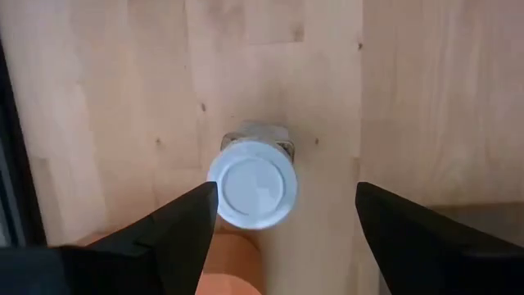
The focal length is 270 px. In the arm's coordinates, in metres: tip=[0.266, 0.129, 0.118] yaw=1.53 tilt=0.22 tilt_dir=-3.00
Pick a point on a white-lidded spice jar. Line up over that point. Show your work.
White-lidded spice jar: pixel (251, 182)
Going straight down, the gripper lands at: (286, 184)
Offset right in the picture ~ -0.017 m
Offset up in the picture ~ 0.001 m
Picture right, in the arm's axes = (cos(yaw), sin(yaw)) = (cos(1.53), sin(1.53)) = (0.041, 0.999)
Picture up, in the arm's axes = (-sin(yaw), cos(yaw)) = (-0.999, 0.041)
Move = offset right * picture right + offset up * picture up = -0.017 * (0.041, 0.999) + 0.001 * (-0.999, 0.041) = (-0.002, -0.017) m
Goal = tip + move = (0.266, 0.129) + (-0.002, -0.017) = (0.264, 0.112) m
Length of the move = sqrt((-0.002)**2 + (-0.017)**2) = 0.017 m
Already lined up (within 0.02 m)? 0.017 < 0.02, so yes
